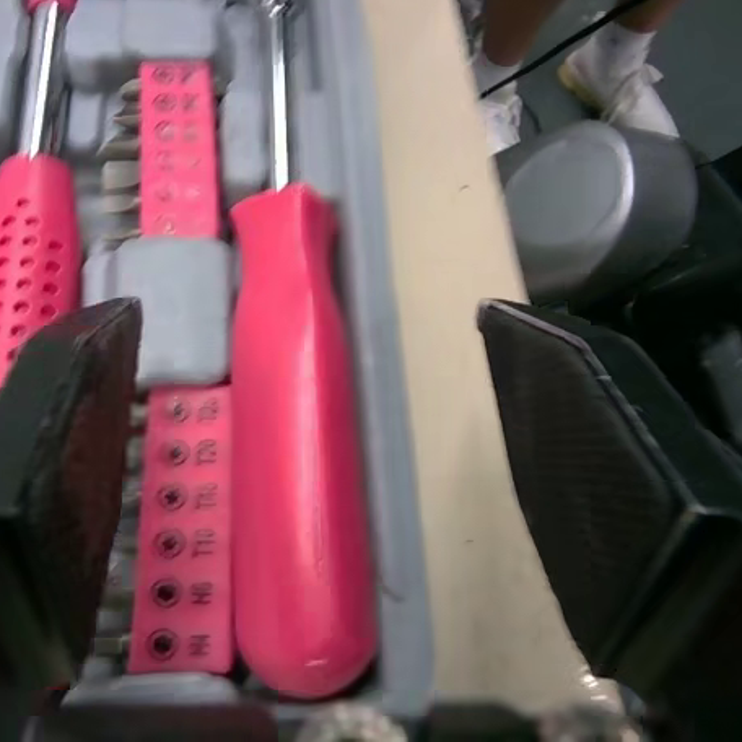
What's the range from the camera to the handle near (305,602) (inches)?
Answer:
3.7 in.
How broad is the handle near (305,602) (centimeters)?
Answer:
2.1 cm.
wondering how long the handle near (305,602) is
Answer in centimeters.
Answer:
8.6 cm.
